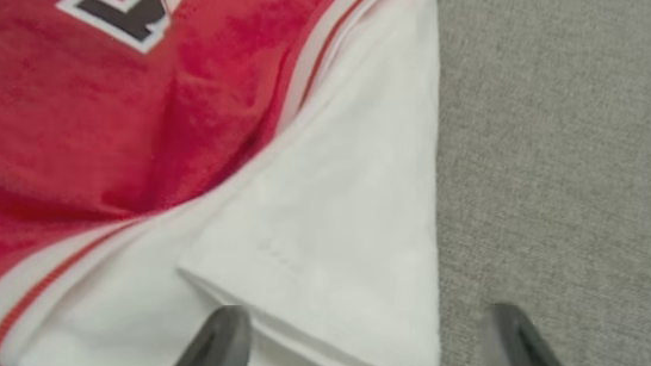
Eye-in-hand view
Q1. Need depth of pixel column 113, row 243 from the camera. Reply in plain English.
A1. From where the picture was taken, pixel column 113, row 243 is about 11.9 cm away.

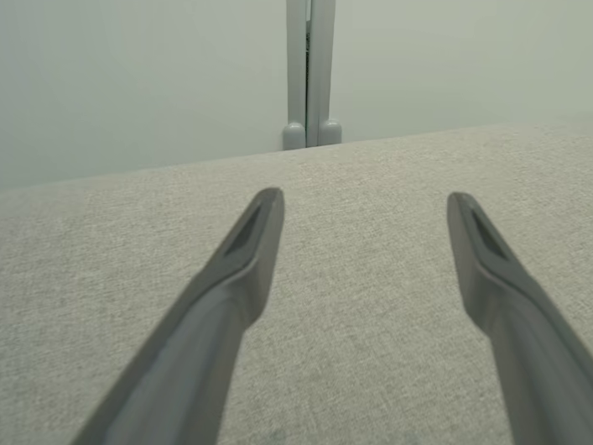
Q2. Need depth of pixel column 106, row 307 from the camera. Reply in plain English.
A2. From where the picture was taken, pixel column 106, row 307 is about 20.1 cm away.

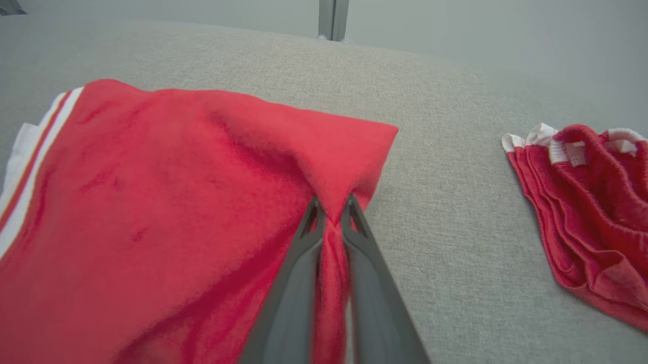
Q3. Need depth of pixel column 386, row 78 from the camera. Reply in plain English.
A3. From where the picture was taken, pixel column 386, row 78 is about 28.9 cm away.

